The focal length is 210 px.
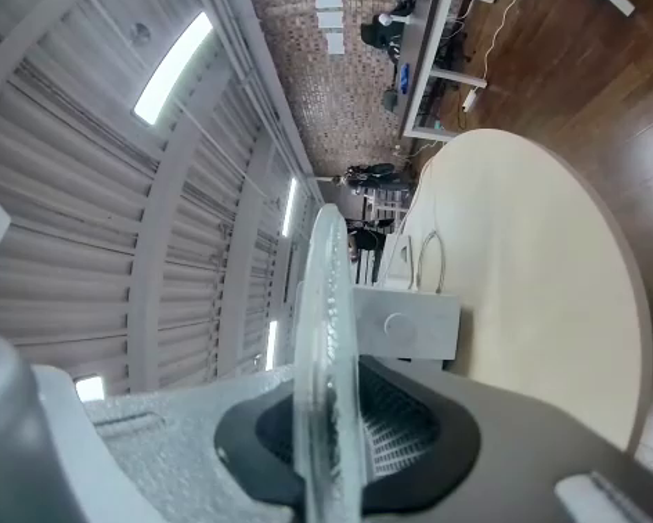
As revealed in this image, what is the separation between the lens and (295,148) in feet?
13.191

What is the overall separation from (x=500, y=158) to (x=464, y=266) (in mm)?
173

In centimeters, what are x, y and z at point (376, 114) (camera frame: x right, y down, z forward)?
(75.2, -234.8, 279.7)

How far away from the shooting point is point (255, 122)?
3112 mm

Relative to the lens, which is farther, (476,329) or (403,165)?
(403,165)

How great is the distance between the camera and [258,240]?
394.4cm

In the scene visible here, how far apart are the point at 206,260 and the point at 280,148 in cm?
226.3

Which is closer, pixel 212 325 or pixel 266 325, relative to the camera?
pixel 212 325

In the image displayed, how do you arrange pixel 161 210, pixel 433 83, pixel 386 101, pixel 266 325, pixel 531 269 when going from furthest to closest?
pixel 266 325 → pixel 386 101 → pixel 433 83 → pixel 161 210 → pixel 531 269

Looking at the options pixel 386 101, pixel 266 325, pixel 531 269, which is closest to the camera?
pixel 531 269

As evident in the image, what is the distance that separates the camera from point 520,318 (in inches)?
5.95

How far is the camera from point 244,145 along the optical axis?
2.971 metres

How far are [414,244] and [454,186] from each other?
0.313 meters

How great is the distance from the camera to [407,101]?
818mm

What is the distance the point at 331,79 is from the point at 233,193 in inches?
85.42

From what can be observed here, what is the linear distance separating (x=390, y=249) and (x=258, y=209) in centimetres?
285.3

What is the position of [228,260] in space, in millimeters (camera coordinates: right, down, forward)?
(-1473, -5, 3036)

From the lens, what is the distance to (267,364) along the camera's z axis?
11.207 ft

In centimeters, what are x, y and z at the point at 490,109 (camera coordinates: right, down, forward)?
(116.7, -111.6, 101.8)

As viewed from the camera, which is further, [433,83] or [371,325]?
[433,83]

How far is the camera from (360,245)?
2.665 m

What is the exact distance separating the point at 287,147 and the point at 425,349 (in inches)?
166.99

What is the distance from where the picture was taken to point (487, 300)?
21.6 centimetres
